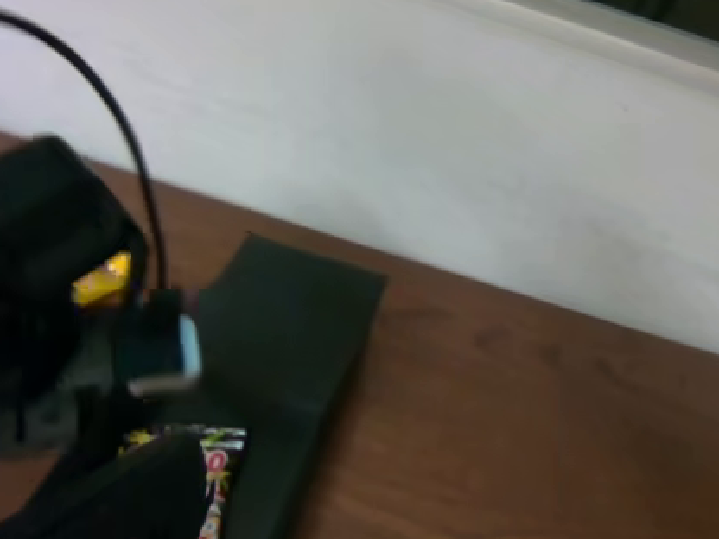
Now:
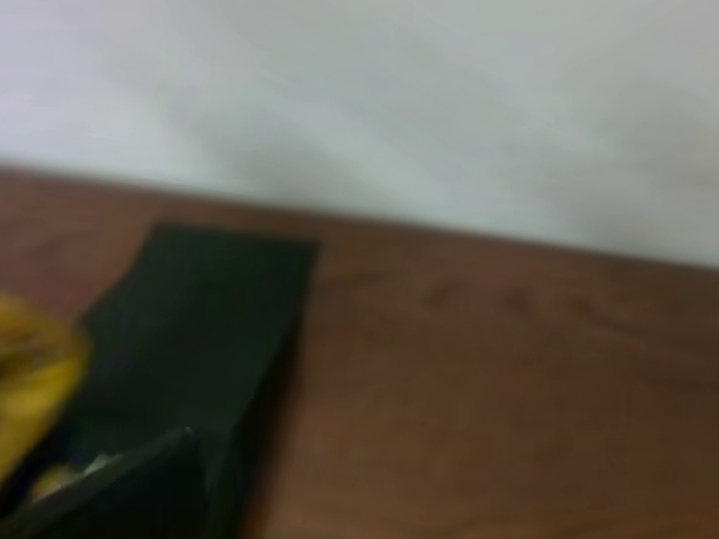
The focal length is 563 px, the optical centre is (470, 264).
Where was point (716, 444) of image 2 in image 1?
[705, 498]
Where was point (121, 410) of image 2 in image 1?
[226, 382]
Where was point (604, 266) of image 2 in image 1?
[621, 336]
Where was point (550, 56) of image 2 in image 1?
[614, 157]
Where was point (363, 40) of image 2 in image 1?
[470, 121]
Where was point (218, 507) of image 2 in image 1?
[296, 477]
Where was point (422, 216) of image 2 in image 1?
[473, 270]
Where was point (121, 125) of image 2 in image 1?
[241, 151]
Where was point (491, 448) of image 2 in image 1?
[518, 471]
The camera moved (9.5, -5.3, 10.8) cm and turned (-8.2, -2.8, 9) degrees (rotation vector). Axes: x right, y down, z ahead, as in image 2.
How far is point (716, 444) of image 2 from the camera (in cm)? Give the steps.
Same point in image 1: (705, 498)
Lens distortion: small
Corrected for the turn = (705, 498) rotated by (8.2, 2.8, -9) degrees = (754, 373)
Shift in y = 373 - 444 = -71 px
Pixels from centre = 373 - 264 = 109 px
Depth = (focal length × move down - pixels from centre × move ahead) / shift = (563 × (-5.3) - 109 × 10.8) / (-71) = (-2983.9 - 1177.2) / (-71) = -4161.1 / (-71) = 58.6 cm
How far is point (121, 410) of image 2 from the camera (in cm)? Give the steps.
Same point in image 1: (226, 382)
Lens distortion: small
Corrected for the turn = (226, 382) rotated by (8.2, 2.8, -9) degrees = (277, 331)
Shift in x = 277 - 121 = 156 px
Pixels from centre = 277 - 470 = -193 px
Depth = (focal length × move right - pixels from centre × move ahead) / shift = (563 × 9.5 - (-193) × 10.8) / 156 = (5348.5 - (-2084.4)) / 156 = 7432.9 / 156 = 47.6 cm
